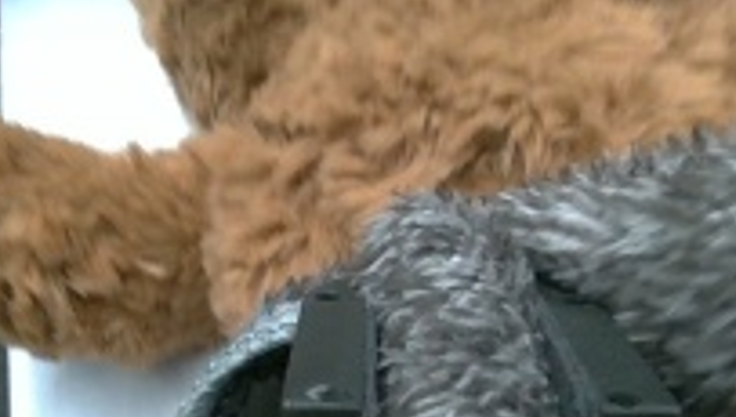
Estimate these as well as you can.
Give me the range from the camera to pixel (x=96, y=74). Answer: About 0.306 meters
Give me the range from the camera to pixel (x=610, y=270). Answer: About 0.093 meters
Give me the range from the camera to pixel (x=186, y=252). Answer: About 0.176 meters
Give me the range from the camera to pixel (x=629, y=103). Answer: About 0.151 meters
Give me the range from the camera to pixel (x=418, y=368). Answer: About 0.084 meters
Give me the range from the camera to pixel (x=63, y=244). Answer: About 0.167 meters
